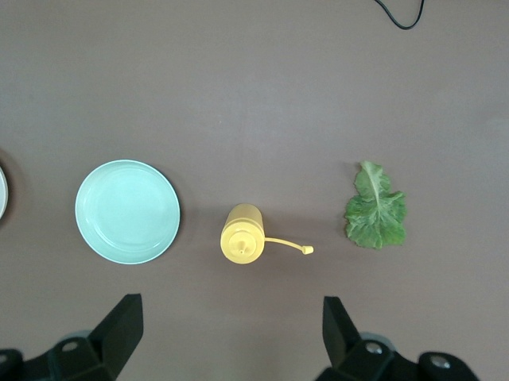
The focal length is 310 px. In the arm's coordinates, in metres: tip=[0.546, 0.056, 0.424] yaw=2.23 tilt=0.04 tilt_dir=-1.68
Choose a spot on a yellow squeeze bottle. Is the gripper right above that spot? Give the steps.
Yellow squeeze bottle: pixel (242, 236)
Going straight down, the gripper lands at: (255, 204)
Offset right in the image ≈ -0.014 m
Offset up in the image ≈ -0.023 m
Image right, in the arm's axes = (cos(yaw), sin(yaw)) = (cos(2.23), sin(2.23)) = (-0.612, 0.790)
Image up, in the arm's axes = (-sin(yaw), cos(yaw)) = (-0.790, -0.612)
Move = offset right × image right + offset up × image up = -0.014 × (-0.612, 0.790) + (-0.023) × (-0.790, -0.612) = (0.027, 0.003) m
Goal = tip + move = (0.546, 0.056) + (0.027, 0.003) = (0.573, 0.059) m
Distance to move = √(0.027² + 0.003²) = 0.027 m
Lined up (within 0.02 m)? 0.027 ≥ 0.02, so no
